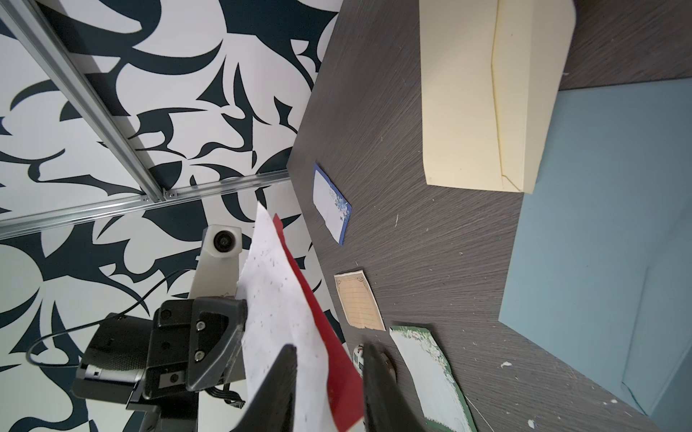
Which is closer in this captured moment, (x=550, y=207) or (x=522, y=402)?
(x=550, y=207)

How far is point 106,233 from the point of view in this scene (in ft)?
2.161

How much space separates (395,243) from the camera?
1.333 ft

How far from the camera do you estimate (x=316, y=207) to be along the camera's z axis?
675 mm

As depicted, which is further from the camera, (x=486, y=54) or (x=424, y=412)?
(x=424, y=412)

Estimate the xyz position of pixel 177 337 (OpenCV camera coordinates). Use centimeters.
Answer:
(-12.8, 9.2, 19.9)

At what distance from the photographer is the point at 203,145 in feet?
1.993

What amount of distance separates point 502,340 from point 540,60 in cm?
26.2

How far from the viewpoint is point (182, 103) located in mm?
483

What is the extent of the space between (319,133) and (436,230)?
35.1 cm

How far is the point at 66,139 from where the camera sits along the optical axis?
1.487ft

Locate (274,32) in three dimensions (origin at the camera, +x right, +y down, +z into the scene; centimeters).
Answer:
(-10.2, -30.1, 42.0)

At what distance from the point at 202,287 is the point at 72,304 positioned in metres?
0.653

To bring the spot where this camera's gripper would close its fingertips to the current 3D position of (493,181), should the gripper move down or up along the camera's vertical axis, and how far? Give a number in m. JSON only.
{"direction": "up", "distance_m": 0.085}

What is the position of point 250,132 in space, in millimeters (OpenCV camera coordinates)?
(-214, -207, 625)

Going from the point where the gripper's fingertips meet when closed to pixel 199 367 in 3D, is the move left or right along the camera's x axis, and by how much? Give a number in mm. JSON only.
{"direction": "left", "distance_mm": 99}

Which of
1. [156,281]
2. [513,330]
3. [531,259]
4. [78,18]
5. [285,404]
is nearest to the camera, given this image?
[285,404]

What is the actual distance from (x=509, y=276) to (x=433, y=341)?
174 millimetres

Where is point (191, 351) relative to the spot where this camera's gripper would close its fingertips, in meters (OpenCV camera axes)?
(-0.112, 0.047, 0.095)

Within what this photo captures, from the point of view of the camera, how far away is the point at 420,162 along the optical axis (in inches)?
12.55

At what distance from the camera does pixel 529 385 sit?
26.0cm

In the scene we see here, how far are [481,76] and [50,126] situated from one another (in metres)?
0.661

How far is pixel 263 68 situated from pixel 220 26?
0.330 ft

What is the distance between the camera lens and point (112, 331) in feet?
0.721

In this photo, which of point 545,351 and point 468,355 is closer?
point 545,351

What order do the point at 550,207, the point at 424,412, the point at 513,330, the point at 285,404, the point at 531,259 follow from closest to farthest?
the point at 285,404
the point at 550,207
the point at 531,259
the point at 513,330
the point at 424,412

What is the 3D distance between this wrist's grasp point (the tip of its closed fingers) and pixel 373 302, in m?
0.447
